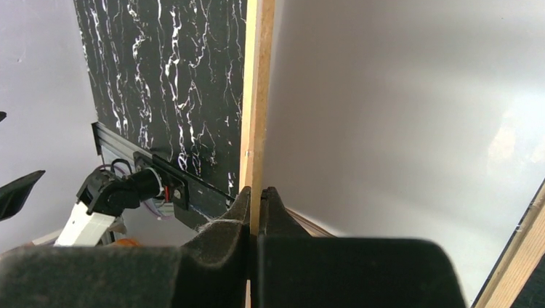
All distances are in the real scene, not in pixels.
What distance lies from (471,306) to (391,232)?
0.326ft

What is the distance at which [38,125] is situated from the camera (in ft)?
2.433

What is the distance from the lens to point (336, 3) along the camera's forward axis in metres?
0.309

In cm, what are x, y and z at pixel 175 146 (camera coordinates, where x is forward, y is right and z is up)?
(59.9, -18.4, 1.4)

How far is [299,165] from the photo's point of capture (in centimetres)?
40.5

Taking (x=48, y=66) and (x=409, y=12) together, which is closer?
(x=409, y=12)

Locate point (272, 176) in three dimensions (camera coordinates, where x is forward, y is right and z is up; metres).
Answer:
(0.445, 0.000, -0.032)

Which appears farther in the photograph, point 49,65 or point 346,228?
point 49,65

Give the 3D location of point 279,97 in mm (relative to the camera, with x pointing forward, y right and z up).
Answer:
(392, 9, 70)

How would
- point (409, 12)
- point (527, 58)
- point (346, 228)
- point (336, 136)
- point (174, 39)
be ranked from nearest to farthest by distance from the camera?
point (527, 58) → point (409, 12) → point (336, 136) → point (346, 228) → point (174, 39)

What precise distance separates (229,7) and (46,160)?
66.1cm

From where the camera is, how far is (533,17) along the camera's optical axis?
0.711 ft

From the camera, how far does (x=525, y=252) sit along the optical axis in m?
0.252

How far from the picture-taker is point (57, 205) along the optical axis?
0.832 metres

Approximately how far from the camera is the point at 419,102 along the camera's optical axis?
28.5cm

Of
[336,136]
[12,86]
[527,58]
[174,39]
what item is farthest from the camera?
[12,86]

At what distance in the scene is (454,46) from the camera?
0.833 ft

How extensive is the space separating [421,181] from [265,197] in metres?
0.235

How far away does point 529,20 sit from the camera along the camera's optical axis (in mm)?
219

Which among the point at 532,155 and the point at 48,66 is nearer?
the point at 532,155

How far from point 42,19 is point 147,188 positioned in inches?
17.40

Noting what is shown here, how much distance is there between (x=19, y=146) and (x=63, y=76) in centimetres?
18.9

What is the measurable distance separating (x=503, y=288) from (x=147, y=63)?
59.7 centimetres
